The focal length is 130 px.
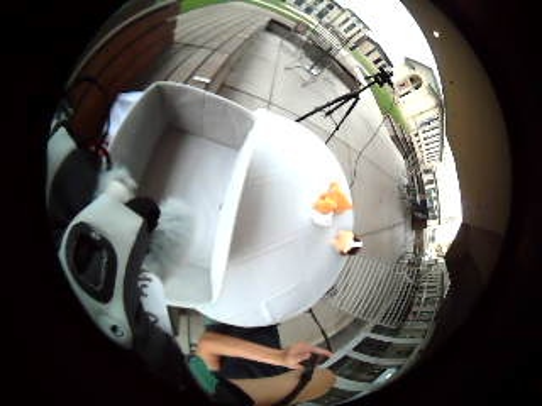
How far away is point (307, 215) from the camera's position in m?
0.449

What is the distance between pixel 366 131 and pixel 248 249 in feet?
11.573

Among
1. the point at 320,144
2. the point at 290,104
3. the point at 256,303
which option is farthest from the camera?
the point at 290,104

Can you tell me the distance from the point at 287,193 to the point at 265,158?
0.137 m

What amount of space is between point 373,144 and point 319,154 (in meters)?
3.177

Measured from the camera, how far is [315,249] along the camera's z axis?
451 millimetres

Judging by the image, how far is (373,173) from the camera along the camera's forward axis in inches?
89.80

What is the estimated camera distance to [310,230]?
449mm

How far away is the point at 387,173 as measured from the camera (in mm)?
2658

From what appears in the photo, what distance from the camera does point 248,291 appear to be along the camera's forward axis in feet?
1.056

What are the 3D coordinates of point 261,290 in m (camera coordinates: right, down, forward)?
(-0.042, 0.298, 0.341)

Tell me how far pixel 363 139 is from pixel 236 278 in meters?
3.166

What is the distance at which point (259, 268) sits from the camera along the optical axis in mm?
351

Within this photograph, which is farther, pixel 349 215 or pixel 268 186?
pixel 349 215

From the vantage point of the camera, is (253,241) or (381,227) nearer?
(253,241)

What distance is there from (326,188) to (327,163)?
11.4 centimetres

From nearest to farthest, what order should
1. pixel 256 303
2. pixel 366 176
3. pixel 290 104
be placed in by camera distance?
1. pixel 256 303
2. pixel 290 104
3. pixel 366 176

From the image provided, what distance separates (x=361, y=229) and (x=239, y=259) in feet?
7.478

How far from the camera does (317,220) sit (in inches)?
17.18

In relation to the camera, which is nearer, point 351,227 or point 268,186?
point 268,186

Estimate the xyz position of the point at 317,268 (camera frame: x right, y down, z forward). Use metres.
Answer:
(0.166, 0.286, 0.445)

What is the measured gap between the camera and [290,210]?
0.423 metres

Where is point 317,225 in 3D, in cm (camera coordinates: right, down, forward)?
(16.1, 11.6, 46.5)
